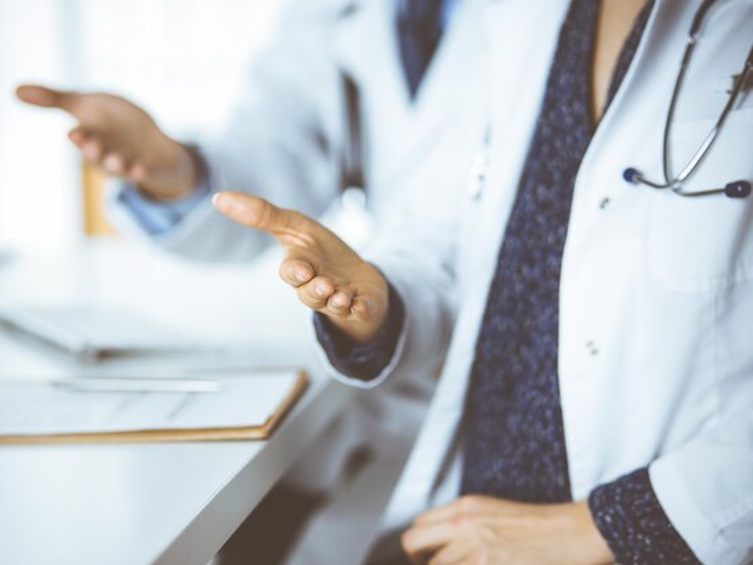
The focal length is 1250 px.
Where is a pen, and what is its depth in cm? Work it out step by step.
Position in the image: (139, 385)
Edge pixels: (52, 383), (219, 385)
Size in pixels = √((219 − 52)² + (385 − 383)²) = 167 px
Real size ≈ 13.5 cm
Depth = focal length × real size / size in pixels = 1250 × 13.5 / 167 = 101.0 cm
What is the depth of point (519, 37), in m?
1.088
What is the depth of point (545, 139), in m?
1.061
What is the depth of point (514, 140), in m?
1.075
